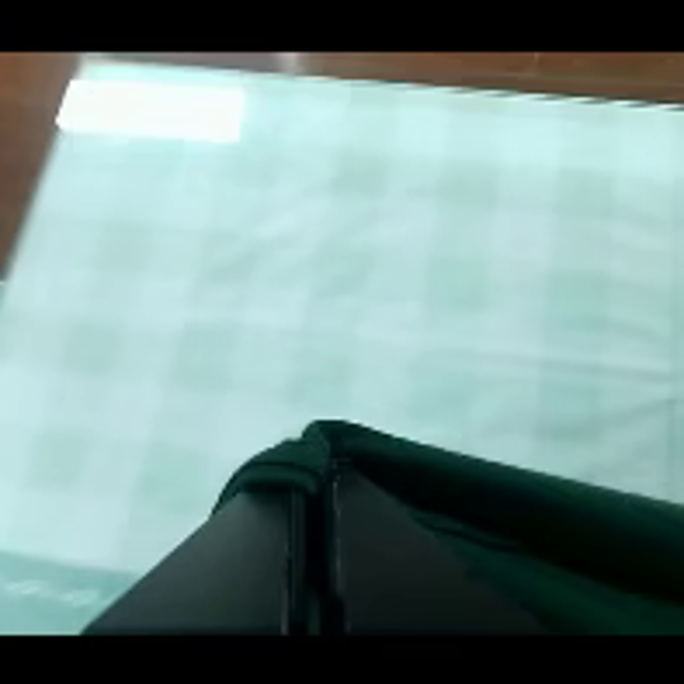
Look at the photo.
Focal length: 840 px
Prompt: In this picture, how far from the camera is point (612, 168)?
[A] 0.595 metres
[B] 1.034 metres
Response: [A] 0.595 metres

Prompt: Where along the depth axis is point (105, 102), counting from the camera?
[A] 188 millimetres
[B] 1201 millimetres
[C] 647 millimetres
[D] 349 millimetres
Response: [C] 647 millimetres

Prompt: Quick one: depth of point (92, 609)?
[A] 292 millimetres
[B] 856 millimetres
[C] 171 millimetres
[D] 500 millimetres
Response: [D] 500 millimetres

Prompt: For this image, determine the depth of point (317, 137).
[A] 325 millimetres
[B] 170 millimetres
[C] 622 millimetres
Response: [C] 622 millimetres

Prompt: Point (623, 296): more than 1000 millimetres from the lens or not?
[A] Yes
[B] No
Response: [B] No

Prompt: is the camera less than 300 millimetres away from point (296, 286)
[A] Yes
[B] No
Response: [B] No

